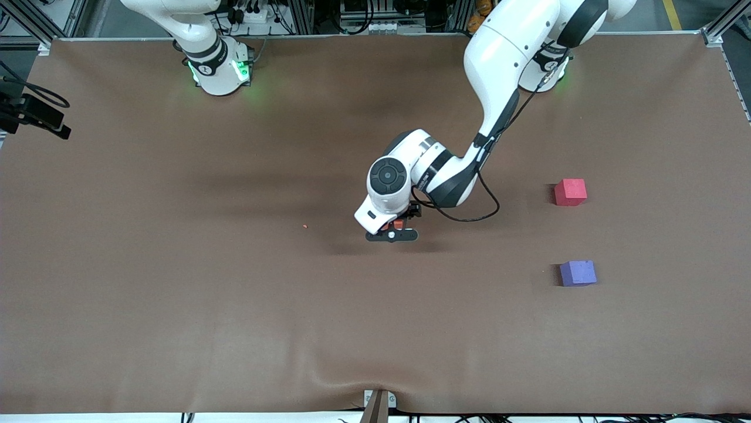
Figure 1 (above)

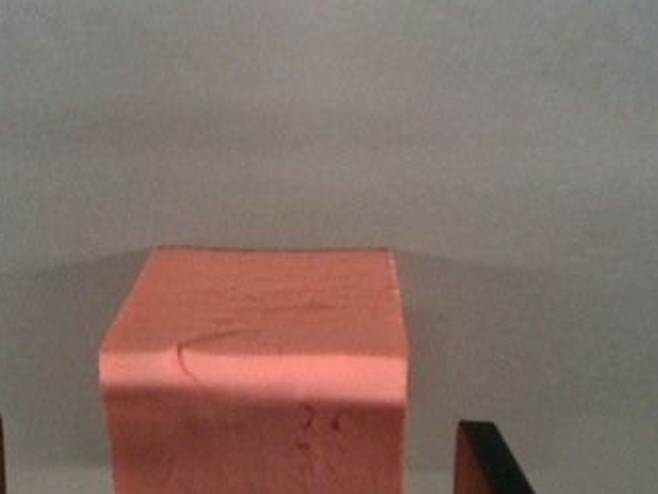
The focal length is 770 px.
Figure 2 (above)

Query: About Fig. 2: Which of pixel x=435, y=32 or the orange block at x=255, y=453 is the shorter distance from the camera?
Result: orange block at x=255, y=453
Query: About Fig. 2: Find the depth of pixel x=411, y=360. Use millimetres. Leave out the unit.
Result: 209
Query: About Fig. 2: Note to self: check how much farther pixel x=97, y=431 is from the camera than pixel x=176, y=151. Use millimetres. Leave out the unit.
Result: 30
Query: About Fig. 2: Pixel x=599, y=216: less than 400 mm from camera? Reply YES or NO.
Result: YES
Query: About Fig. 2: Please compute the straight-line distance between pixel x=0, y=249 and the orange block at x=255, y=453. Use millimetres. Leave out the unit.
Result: 95
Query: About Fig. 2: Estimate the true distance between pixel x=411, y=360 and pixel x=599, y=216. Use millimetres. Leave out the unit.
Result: 61
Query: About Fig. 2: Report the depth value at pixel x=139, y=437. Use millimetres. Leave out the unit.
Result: 150
